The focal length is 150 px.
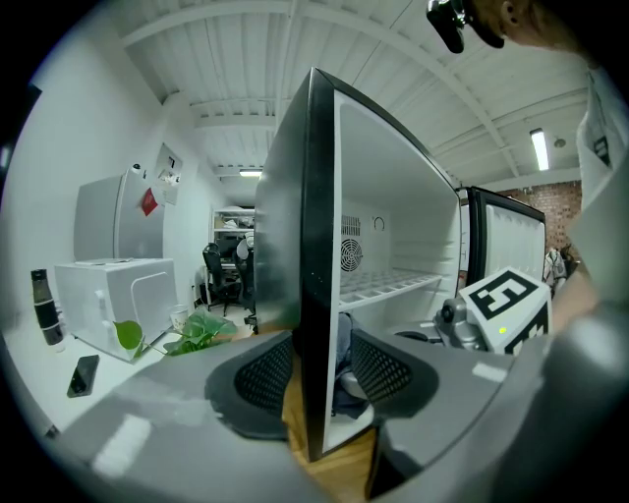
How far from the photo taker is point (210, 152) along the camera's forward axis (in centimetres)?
218.3

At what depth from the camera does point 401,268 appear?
1.353 feet

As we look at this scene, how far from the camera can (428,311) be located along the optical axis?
33.3cm

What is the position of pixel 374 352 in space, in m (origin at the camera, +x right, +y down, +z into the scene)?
(0.033, 0.058, 0.078)

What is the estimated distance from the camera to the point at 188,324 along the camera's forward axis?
0.206m

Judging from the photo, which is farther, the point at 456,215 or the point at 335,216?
the point at 456,215

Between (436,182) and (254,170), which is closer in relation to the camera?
(436,182)

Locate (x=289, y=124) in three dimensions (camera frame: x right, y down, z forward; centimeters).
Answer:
(-3.1, -13.4, 12.0)

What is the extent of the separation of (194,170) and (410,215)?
279.6 cm

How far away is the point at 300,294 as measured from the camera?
0.085 metres

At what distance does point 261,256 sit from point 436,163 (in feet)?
1.024

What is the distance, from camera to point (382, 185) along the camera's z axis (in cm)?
25.9

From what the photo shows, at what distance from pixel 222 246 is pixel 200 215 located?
29.12 inches

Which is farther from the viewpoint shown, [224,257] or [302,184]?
[224,257]

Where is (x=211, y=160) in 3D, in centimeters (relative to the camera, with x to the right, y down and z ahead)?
(-232.1, -203.9, 244.3)

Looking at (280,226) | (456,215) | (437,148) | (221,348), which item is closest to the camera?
(221,348)

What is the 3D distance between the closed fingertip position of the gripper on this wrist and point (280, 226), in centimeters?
9.0

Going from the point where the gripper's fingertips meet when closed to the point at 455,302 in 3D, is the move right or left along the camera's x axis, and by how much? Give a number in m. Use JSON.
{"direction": "right", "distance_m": 0.121}

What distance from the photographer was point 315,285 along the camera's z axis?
8.7 centimetres

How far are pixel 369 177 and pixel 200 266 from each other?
3.200 m

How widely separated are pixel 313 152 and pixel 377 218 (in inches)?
15.00

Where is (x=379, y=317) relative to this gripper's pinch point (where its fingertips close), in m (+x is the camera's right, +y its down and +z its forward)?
(0.189, 0.153, 0.343)

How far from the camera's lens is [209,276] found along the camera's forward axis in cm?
233.5

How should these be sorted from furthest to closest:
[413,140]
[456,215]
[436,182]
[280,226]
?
[456,215] > [436,182] > [413,140] > [280,226]

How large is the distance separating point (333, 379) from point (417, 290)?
0.361 meters

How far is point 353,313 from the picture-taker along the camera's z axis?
0.397m

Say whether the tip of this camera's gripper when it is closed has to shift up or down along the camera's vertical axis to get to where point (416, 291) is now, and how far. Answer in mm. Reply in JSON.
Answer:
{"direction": "down", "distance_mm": 47}
